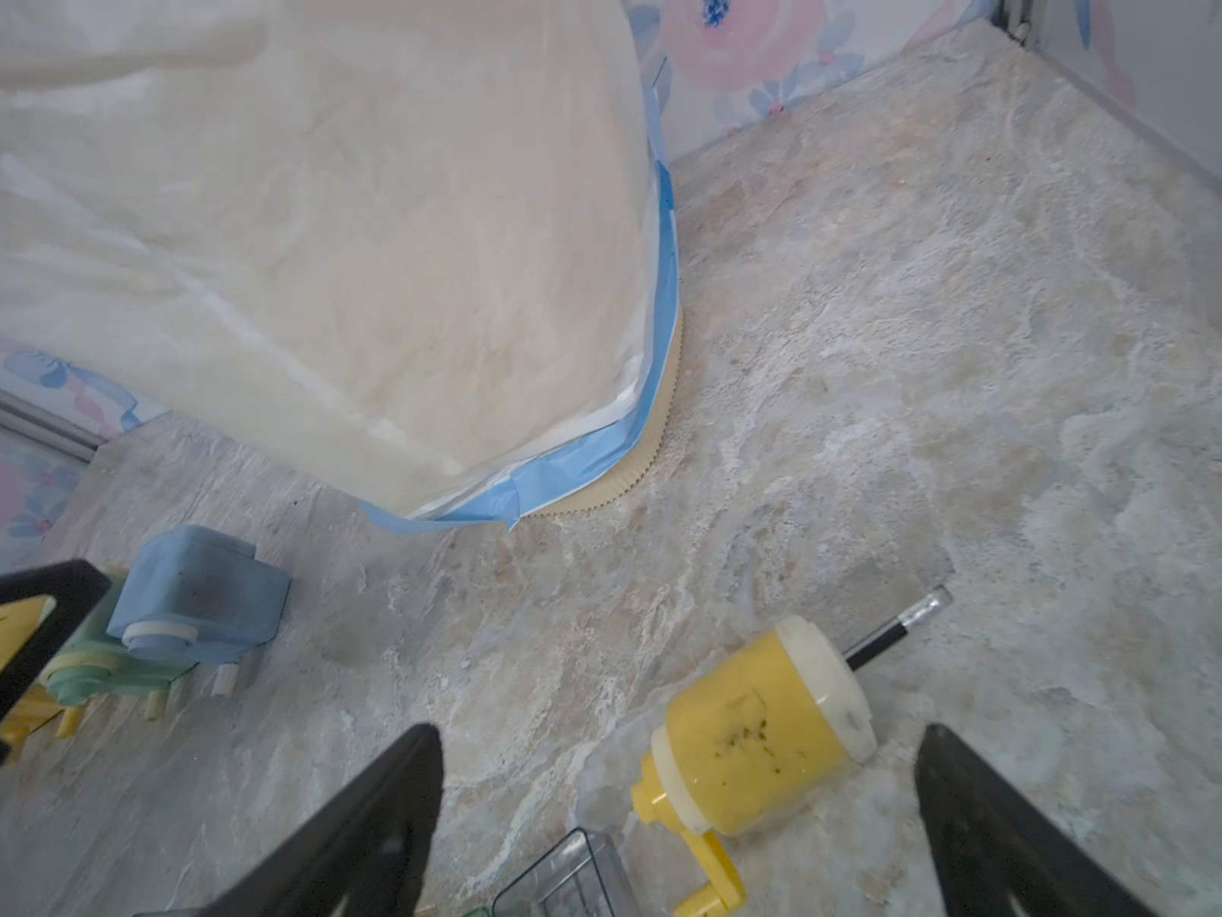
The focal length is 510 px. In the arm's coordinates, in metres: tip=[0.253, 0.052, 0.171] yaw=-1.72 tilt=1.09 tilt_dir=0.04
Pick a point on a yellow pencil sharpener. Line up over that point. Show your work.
Yellow pencil sharpener: at (755, 746)
Going straight down, the gripper lands at: (786, 788)
Gap right in the image ~ -0.008 m
Gap up in the image ~ 0.010 m
Image right, in the arm's axes = (cos(yaw), sin(yaw)) = (cos(-1.72), sin(-1.72)) = (-0.149, -0.989)
Image up, in the arm's axes = (-sin(yaw), cos(yaw)) = (0.989, -0.149)
Move = gap right * image right + gap up * image up = -0.008 * (-0.149, -0.989) + 0.010 * (0.989, -0.149) = (0.011, 0.006) m
Goal = tip + move = (0.253, 0.052) + (0.011, 0.006) = (0.264, 0.058) m
Distance to move = sqrt(0.011**2 + 0.006**2) = 0.013 m
Already lined up (within 0.02 m)? 0.013 < 0.02, so yes
